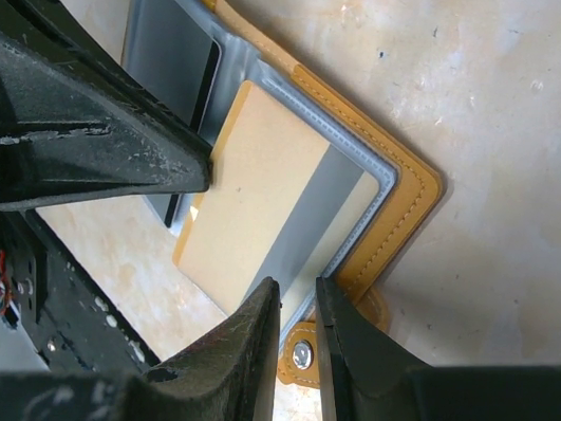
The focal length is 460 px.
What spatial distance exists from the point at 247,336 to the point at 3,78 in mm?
116

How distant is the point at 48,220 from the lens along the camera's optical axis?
0.35 meters

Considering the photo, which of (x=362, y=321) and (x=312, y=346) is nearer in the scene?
(x=362, y=321)

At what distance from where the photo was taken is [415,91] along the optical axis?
0.12 m

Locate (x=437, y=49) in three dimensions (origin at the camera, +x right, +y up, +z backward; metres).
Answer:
(0.041, 0.041, -0.116)

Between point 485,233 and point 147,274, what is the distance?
0.607 ft

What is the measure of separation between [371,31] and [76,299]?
0.28 m

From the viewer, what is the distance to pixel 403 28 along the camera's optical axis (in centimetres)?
12.2

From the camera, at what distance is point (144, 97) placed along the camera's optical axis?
0.15 meters

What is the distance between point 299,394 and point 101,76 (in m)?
0.13

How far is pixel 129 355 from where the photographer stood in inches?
11.04

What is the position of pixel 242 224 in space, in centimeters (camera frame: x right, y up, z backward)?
(-1.3, -0.5, -16.4)

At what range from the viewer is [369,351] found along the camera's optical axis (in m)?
0.08

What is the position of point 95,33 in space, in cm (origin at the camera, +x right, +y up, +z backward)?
(-9.6, 9.2, -24.6)

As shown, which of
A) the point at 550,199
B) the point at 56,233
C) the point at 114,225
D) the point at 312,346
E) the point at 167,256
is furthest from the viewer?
the point at 56,233

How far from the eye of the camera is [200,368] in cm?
7.7

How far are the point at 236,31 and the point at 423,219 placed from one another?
9.0 cm

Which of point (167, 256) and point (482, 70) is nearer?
point (482, 70)

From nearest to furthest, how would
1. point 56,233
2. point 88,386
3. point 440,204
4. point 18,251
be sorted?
point 88,386
point 440,204
point 56,233
point 18,251

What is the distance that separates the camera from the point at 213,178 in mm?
168

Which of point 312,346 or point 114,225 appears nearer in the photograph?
point 312,346

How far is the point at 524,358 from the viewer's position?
0.11m

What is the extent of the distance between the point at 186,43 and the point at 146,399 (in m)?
0.16
